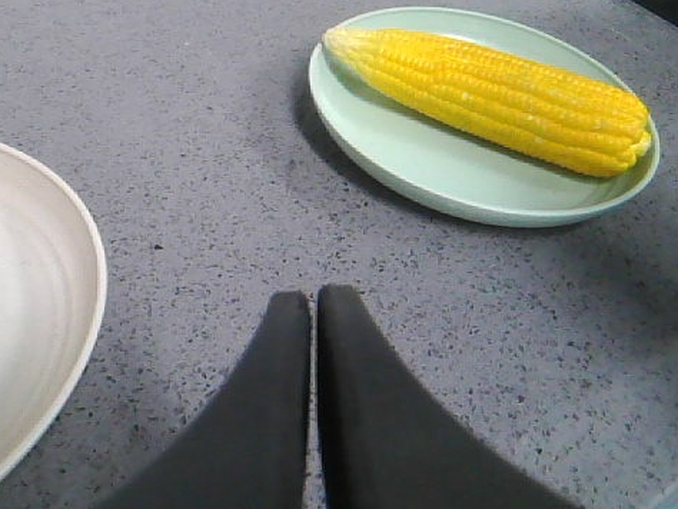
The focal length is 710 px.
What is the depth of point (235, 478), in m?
0.067
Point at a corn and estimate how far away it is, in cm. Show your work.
Pixel: (549, 113)
Opposite edges: (323, 38), (649, 146)
Size in the image = sqrt((649 - 323)^2 + (146 - 38)^2) = 343 px
Real size: about 18.2 cm
Distance from the camera = focal length * real size / size in the image = 710 * 18.2 / 343 = 37.7 cm
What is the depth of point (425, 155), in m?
0.367
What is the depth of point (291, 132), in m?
0.375
